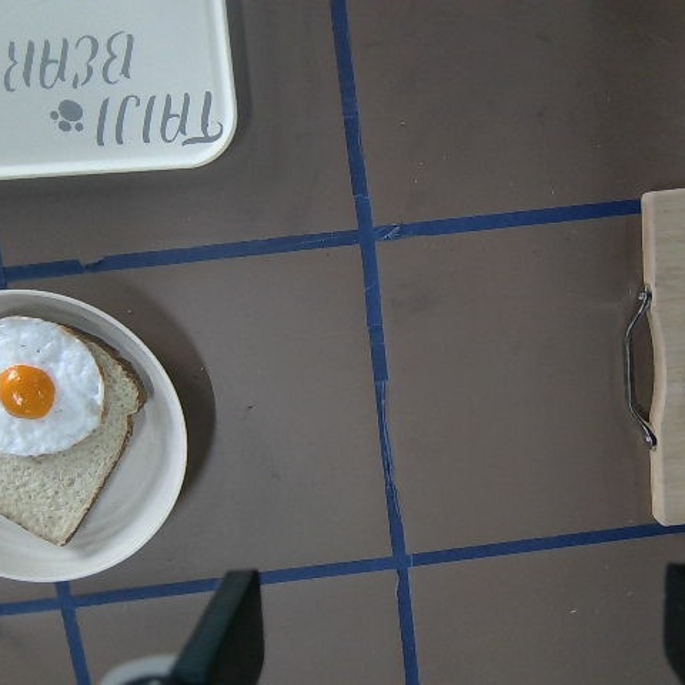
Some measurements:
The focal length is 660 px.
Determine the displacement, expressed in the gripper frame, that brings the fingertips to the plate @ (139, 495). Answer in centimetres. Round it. Shift 20 centimetres left, 8 centimetres down and 29 centimetres forward.
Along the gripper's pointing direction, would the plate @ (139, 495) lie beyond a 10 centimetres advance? Yep
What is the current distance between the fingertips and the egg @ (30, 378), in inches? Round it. It measures 14 inches.
